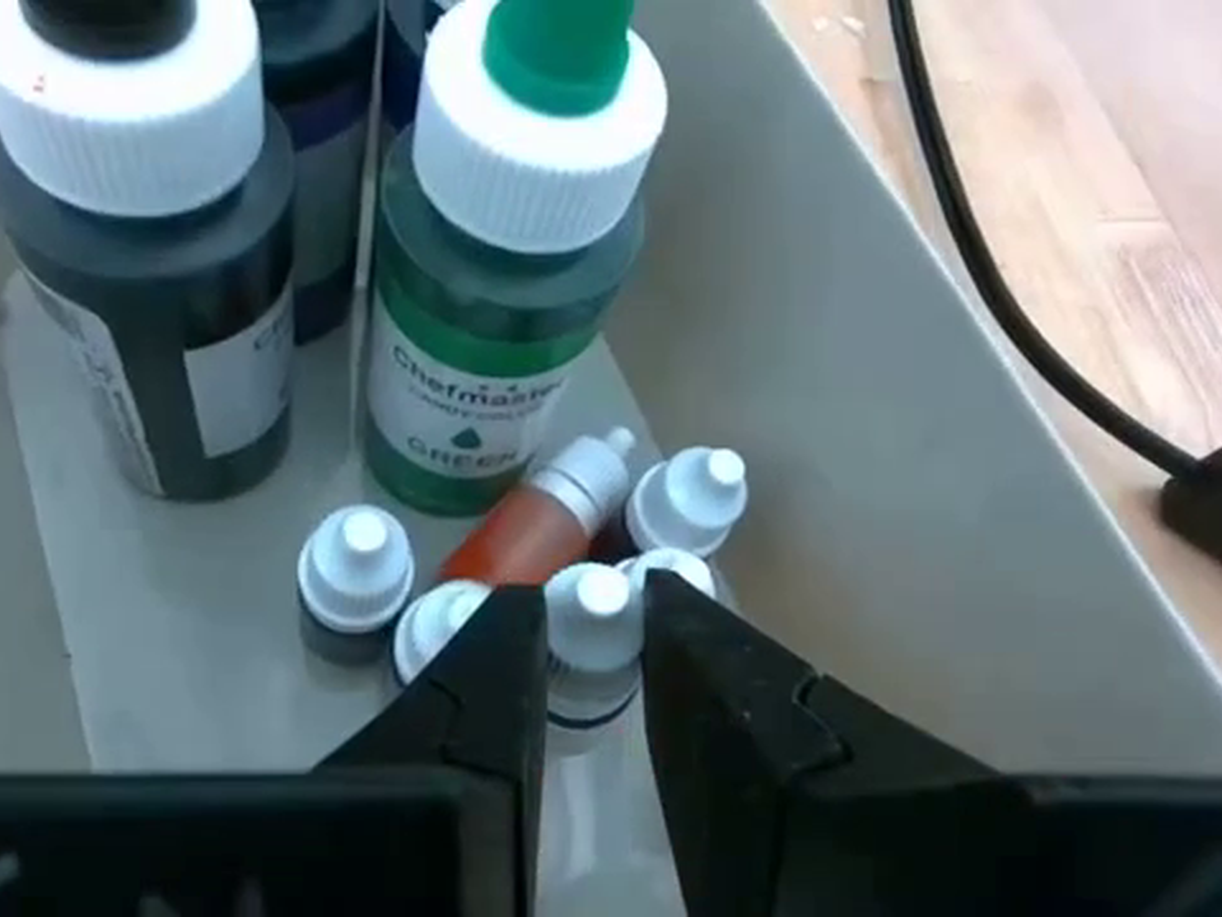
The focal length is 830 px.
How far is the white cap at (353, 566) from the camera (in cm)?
12.8
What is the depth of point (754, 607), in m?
0.160
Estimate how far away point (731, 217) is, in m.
0.146
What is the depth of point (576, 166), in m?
0.085
